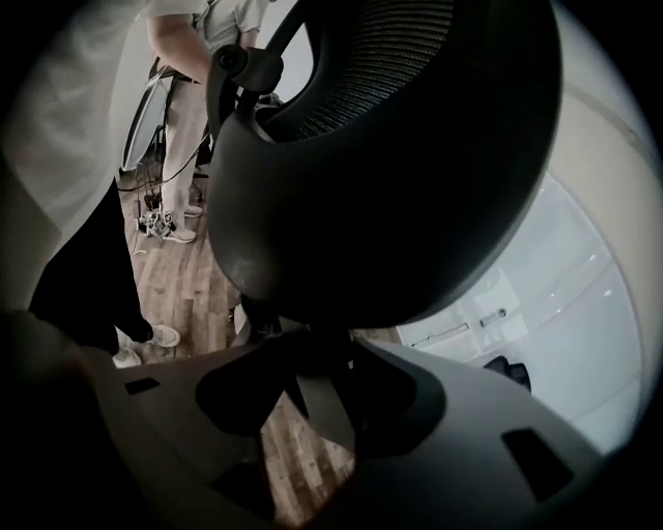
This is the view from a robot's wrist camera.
[request] is point (196, 194) nearer to camera compared to point (195, 352)
Reply YES or NO.
[reply] NO
[request] From the camera's viewpoint, is point (296, 120) closer in than point (224, 322)? Reply YES or NO.
[reply] YES
[request] Length of the straight line joining point (195, 352) and point (224, 322) in cm? No need to be exact. Say it as you would aloud.
[reply] twenty-seven centimetres
[request] Next: point (229, 293) or point (203, 229), which is closer to the camera?
[reply] point (229, 293)
[request] For this image, determine the depth of point (200, 287). Answer in cm. No need to be exact. Say it as you would aloud.
[reply] ninety-three centimetres
